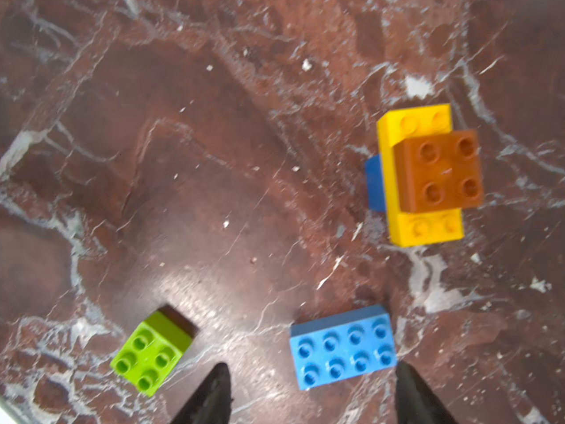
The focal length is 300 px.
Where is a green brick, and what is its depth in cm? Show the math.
Pixel: (148, 357)
Edges: (130, 336), (172, 369)
Apparent size = √((172 − 130)² + (369 − 336)²) = 53 px
Actual size ≈ 3.1 cm
Depth = focal length × actual size / apparent size = 300 × 3.1 / 53 = 17.5 cm
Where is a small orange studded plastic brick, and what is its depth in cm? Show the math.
Pixel: (437, 161)
Edges: (434, 135), (442, 209)
Apparent size = √((442 − 434)² + (209 − 135)²) = 74 px
Actual size ≈ 3.0 cm
Depth = focal length × actual size / apparent size = 300 × 3.0 / 74 = 12.2 cm
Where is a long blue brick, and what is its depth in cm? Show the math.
Pixel: (342, 346)
Edges: (293, 359), (392, 334)
Apparent size = √((392 − 293)² + (359 − 334)²) = 102 px
Actual size ≈ 6.3 cm
Depth = focal length × actual size / apparent size = 300 × 6.3 / 102 = 18.5 cm
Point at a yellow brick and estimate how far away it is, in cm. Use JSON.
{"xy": [413, 228], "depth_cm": 14.8}
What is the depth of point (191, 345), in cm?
20.2
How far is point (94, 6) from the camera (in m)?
0.195
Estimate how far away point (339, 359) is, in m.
0.187
